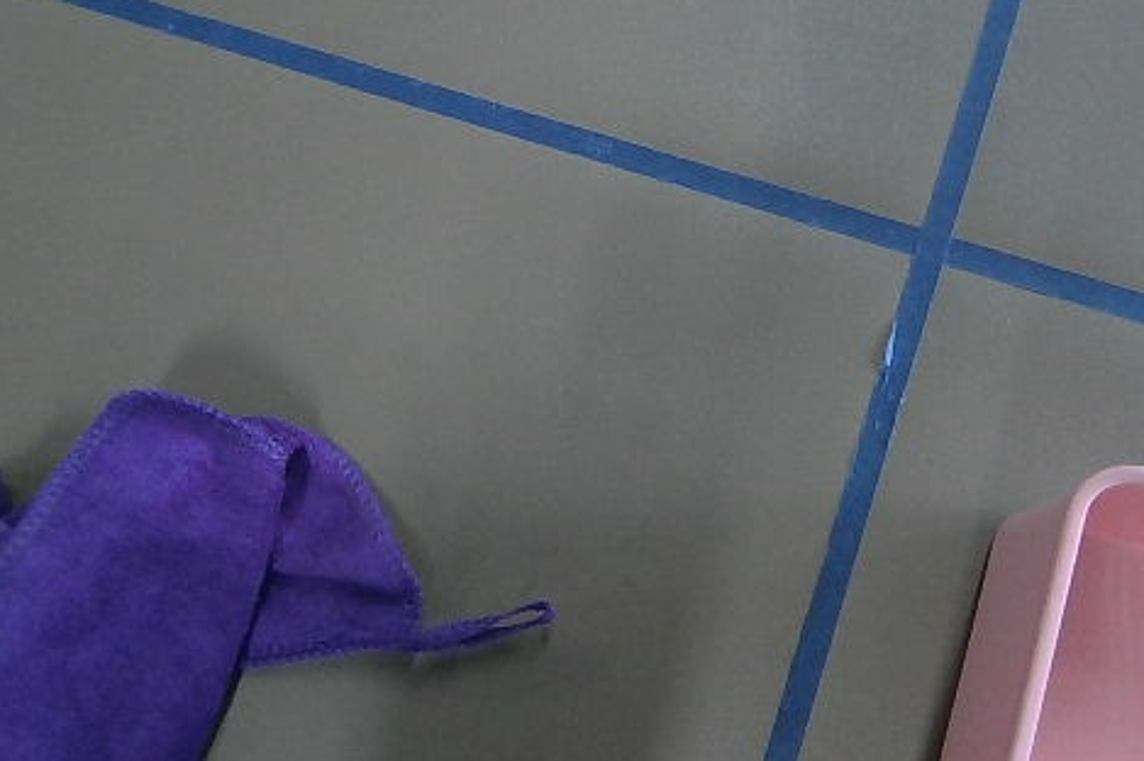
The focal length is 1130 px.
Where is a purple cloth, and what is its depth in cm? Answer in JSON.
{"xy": [40, 686], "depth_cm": 33.1}
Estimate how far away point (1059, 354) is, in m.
0.379
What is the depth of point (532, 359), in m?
0.392
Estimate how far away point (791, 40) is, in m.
0.407
